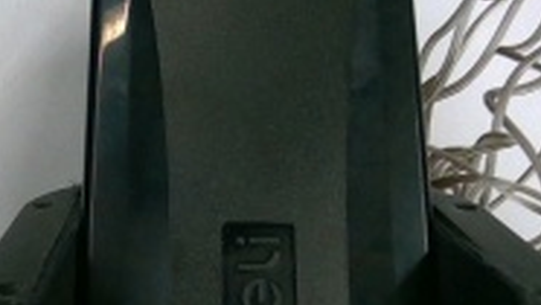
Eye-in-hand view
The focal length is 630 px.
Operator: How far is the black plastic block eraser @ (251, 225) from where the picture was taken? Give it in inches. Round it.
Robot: Its depth is about 3 inches.
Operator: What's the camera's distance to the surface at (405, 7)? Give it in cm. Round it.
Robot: Maybe 9 centimeters.
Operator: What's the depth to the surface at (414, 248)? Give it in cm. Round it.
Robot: Looks like 8 centimeters.
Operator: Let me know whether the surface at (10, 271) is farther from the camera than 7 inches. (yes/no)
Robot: No.
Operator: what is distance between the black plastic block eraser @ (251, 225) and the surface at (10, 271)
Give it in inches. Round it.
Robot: ~1 inch
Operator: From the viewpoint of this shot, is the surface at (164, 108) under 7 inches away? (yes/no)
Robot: Yes.
